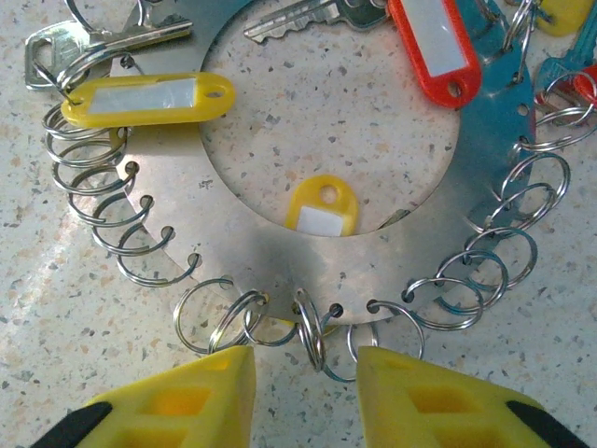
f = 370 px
**After the red-tagged key at (432, 28) and the yellow-tagged key at (144, 100) trade places, the yellow-tagged key at (144, 100) ends up on which side of where it started in the image, right or left?**
right

**Suppose a calibration error shifted a marker from the yellow-tagged key at (144, 100) to the silver key at (364, 14). In which direction is the shift, right or left?**
right

**Once the photo is flipped top to bottom, which side of the frame holds the red-tagged key at (432, 28), right or left?**
right

**In standard image coordinates, where y grows downward, which of the yellow-tagged key at (144, 100) or the silver key at (364, 14) has the smaller y value?**
the silver key

